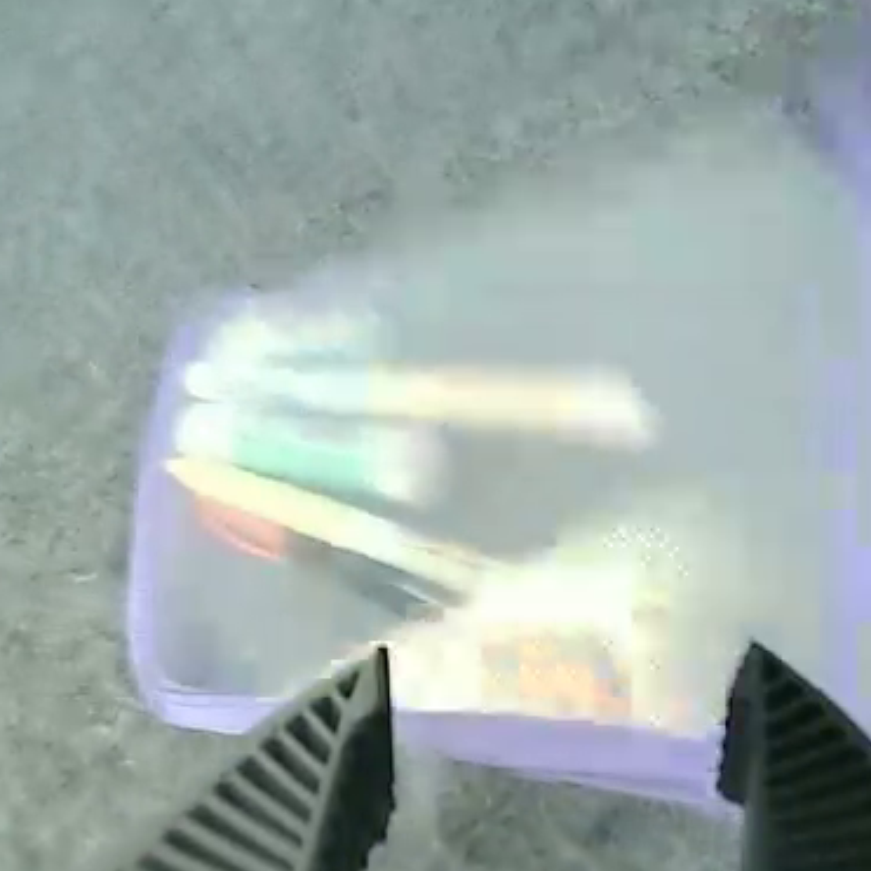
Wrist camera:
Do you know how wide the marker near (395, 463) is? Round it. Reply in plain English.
A gripper closing on the marker near (395, 463) needs an opening of about 0.02 m.
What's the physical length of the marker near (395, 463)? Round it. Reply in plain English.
The estimated length of the marker near (395, 463) is 0.08 m.
